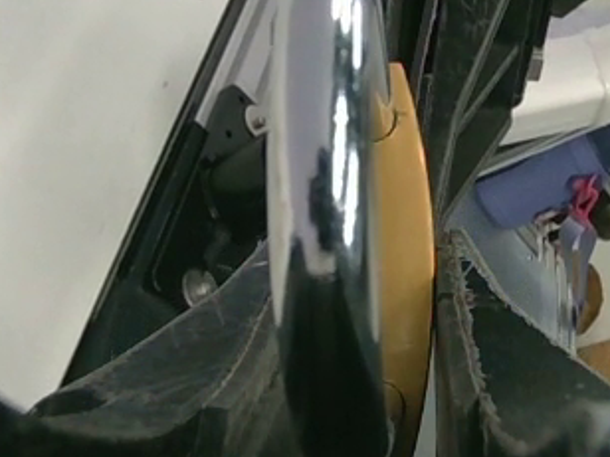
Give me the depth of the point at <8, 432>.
Around 1.4 inches.
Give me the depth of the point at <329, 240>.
Around 3.1 inches.
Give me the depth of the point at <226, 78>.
Around 26.4 inches.
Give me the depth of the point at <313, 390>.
Around 3.3 inches.
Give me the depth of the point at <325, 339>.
Around 3.1 inches.
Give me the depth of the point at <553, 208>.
Around 36.5 inches.
